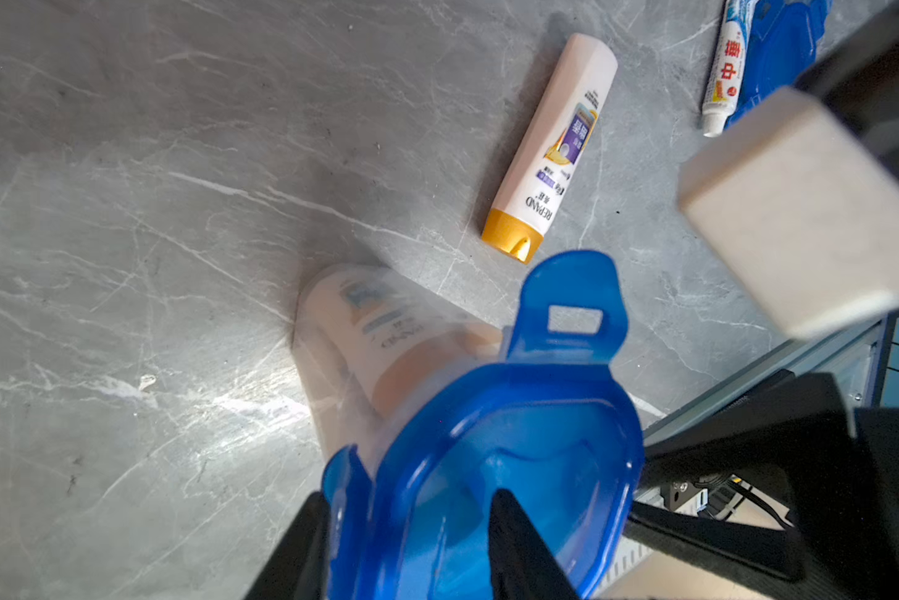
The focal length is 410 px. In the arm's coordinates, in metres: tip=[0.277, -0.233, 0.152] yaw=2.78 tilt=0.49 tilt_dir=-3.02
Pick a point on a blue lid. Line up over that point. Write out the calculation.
Blue lid: at (506, 459)
Where the gripper would land: (412, 513)
Error right in the picture ≈ 0.023 m
Error up in the picture ≈ 0.010 m
Picture right, in the arm's axes = (cos(yaw), sin(yaw)) = (cos(2.78), sin(2.78)) = (-0.935, 0.354)
Picture up, in the arm's axes = (-sin(yaw), cos(yaw)) = (-0.354, -0.935)
Move = error right · picture right + error up · picture up = 0.023 · (-0.935, 0.354) + 0.010 · (-0.354, -0.935) = (-0.025, -0.001) m
New position = tip + move = (0.277, -0.233) + (-0.025, -0.001) = (0.252, -0.234) m
Length of the move = √((-0.025)² + (-0.001)²) = 0.025 m
Lined up before moving (within 0.02 m)? 0.025 ≥ 0.02, so no
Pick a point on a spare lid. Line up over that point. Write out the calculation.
Spare lid: at (789, 36)
Where the gripper would land: (412, 513)
Error right in the picture ≈ 0.375 m
Error up in the picture ≈ 0.162 m
Picture right, in the arm's axes = (cos(yaw), sin(yaw)) = (cos(2.78), sin(2.78)) = (-0.935, 0.354)
Picture up, in the arm's axes = (-sin(yaw), cos(yaw)) = (-0.354, -0.935)
Move = error right · picture right + error up · picture up = 0.375 · (-0.935, 0.354) + 0.162 · (-0.354, -0.935) = (-0.408, -0.019) m
New position = tip + move = (0.277, -0.233) + (-0.408, -0.019) = (-0.131, -0.252) m
Length of the move = √((-0.408)² + (-0.019)²) = 0.408 m
Lined up before moving (within 0.02 m)? 0.408 ≥ 0.02, so no
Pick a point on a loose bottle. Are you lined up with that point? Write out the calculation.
Loose bottle: at (551, 138)
Where the gripper would land: (412, 513)
Error right in the picture ≈ 0.136 m
Error up in the picture ≈ 0.087 m
Picture right, in the arm's axes = (cos(yaw), sin(yaw)) = (cos(2.78), sin(2.78)) = (-0.935, 0.354)
Picture up, in the arm's axes = (-sin(yaw), cos(yaw)) = (-0.354, -0.935)
Move = error right · picture right + error up · picture up = 0.136 · (-0.935, 0.354) + 0.087 · (-0.354, -0.935) = (-0.158, -0.033) m
New position = tip + move = (0.277, -0.233) + (-0.158, -0.033) = (0.119, -0.266) m
Length of the move = √((-0.158)² + (-0.033)²) = 0.161 m
Lined up (within 0.02 m)? 0.161 ≥ 0.02, so no
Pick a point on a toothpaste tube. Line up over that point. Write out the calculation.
Toothpaste tube: at (726, 55)
Where the gripper would land: (412, 513)
Error right in the picture ≈ 0.302 m
Error up in the picture ≈ 0.143 m
Picture right, in the arm's axes = (cos(yaw), sin(yaw)) = (cos(2.78), sin(2.78)) = (-0.935, 0.354)
Picture up, in the arm's axes = (-sin(yaw), cos(yaw)) = (-0.354, -0.935)
Move = error right · picture right + error up · picture up = 0.302 · (-0.935, 0.354) + 0.143 · (-0.354, -0.935) = (-0.333, -0.027) m
New position = tip + move = (0.277, -0.233) + (-0.333, -0.027) = (-0.056, -0.260) m
Length of the move = √((-0.333)² + (-0.027)²) = 0.334 m
Lined up before moving (within 0.02 m)? 0.334 ≥ 0.02, so no
